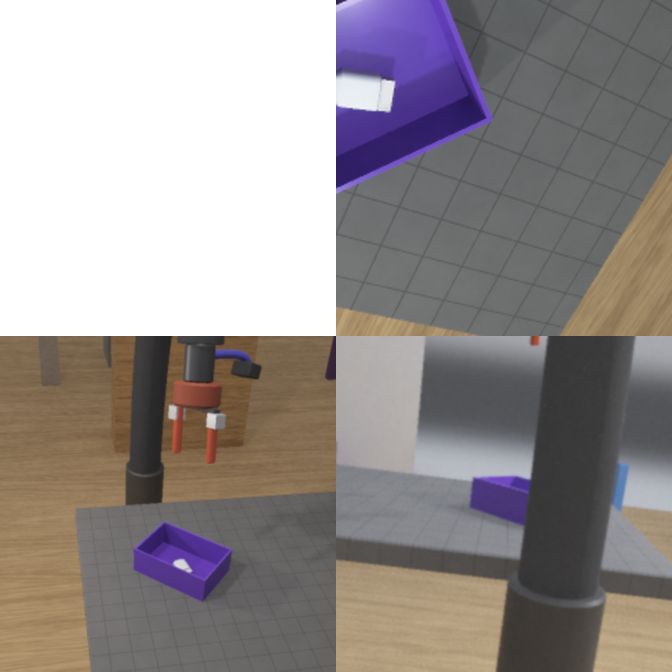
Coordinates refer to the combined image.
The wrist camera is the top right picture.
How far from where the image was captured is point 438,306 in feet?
1.531

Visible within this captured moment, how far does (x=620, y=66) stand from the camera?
0.418 metres

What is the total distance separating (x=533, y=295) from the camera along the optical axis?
1.622 ft

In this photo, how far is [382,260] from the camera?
42.9 cm

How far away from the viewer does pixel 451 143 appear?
0.402 m
